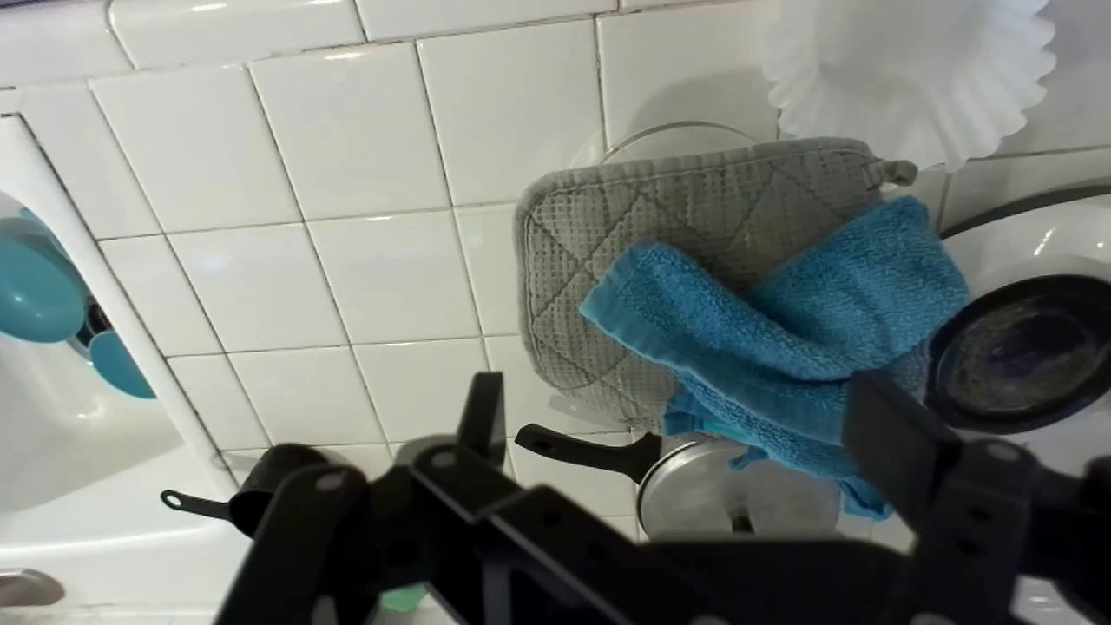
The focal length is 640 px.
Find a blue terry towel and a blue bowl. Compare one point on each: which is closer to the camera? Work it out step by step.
Blue terry towel: at (765, 348), depth ≈ 26.8 cm
Blue bowl: at (40, 279), depth ≈ 71.4 cm
Comparison: 26.8 < 71.4
Answer: blue terry towel
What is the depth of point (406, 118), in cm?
41.8
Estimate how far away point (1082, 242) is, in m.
0.401
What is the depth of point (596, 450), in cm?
52.2
